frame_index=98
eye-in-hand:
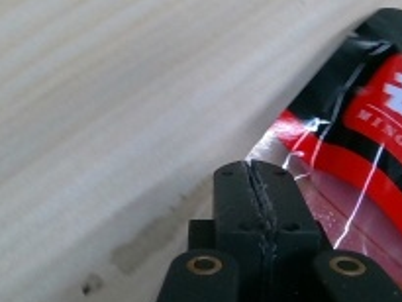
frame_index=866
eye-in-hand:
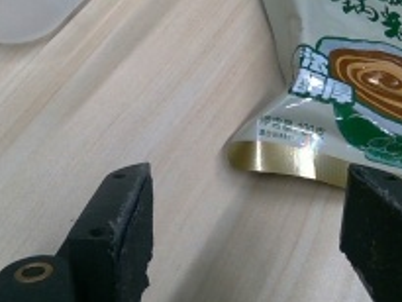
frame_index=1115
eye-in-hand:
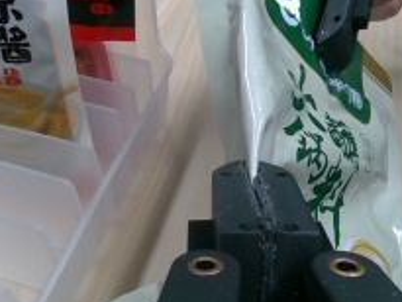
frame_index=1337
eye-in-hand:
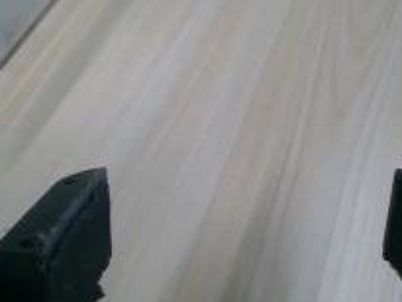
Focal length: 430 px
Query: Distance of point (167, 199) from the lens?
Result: 15.6 cm
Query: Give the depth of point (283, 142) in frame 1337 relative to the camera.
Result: 17.2 cm
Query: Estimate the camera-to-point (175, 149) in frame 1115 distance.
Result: 29.9 cm
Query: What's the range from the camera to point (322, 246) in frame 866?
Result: 14.9 cm
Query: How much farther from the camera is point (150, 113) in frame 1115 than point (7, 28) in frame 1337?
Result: 9.4 cm
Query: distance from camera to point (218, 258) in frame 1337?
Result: 14.6 cm
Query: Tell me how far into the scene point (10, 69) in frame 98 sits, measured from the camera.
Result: 14.3 cm
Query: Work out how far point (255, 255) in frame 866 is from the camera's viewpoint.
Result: 14.6 cm
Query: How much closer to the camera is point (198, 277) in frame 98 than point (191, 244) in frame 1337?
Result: 8.1 cm
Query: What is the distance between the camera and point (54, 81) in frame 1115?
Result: 21.0 cm
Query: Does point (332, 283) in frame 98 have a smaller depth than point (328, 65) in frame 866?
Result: yes
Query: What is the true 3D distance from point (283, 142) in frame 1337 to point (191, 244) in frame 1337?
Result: 5.7 cm
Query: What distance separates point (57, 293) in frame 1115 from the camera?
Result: 18.5 cm
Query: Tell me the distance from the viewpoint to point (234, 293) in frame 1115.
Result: 6.4 cm
